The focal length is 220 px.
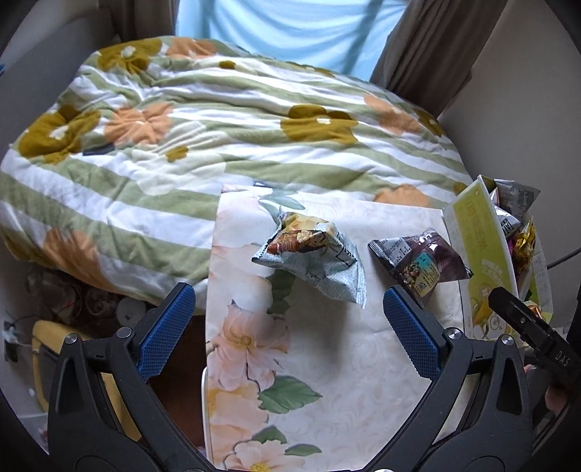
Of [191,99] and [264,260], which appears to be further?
[191,99]

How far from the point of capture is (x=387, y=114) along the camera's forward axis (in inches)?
31.97

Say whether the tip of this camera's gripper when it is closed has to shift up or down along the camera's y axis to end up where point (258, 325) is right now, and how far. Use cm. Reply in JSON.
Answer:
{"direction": "down", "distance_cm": 7.9}

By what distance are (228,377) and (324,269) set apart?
0.514 feet

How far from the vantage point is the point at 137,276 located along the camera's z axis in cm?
42.5

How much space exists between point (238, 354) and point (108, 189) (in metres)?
0.543

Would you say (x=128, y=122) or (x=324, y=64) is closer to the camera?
(x=128, y=122)

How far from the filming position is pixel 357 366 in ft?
0.748

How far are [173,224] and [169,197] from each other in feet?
0.252

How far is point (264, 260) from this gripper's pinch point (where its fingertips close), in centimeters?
7.1

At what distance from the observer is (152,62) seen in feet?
1.970

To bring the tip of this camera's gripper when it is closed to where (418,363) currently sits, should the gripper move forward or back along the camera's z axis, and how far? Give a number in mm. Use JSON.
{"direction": "back", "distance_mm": 63}

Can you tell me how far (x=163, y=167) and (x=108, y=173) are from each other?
0.566ft

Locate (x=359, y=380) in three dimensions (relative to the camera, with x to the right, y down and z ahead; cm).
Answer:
(8.6, 19.5, 21.9)

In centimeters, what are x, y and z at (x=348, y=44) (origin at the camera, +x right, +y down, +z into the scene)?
(35.5, -109.9, 100.7)

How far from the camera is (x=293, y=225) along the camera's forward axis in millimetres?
228

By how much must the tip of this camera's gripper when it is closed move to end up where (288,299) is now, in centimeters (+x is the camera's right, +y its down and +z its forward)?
(-0.2, 5.5, 12.3)

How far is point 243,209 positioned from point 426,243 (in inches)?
9.81

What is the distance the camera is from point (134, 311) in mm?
707

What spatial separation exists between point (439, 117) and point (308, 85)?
1075 millimetres

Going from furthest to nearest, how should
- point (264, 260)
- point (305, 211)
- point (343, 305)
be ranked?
point (305, 211) → point (343, 305) → point (264, 260)

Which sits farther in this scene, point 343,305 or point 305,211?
point 305,211

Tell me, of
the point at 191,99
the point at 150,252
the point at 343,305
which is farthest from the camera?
the point at 191,99

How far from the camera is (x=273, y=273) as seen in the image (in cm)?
26.4

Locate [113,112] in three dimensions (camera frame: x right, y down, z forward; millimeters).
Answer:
(-610, -384, 516)

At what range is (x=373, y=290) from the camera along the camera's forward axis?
282 millimetres

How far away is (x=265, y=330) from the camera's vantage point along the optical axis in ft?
0.752
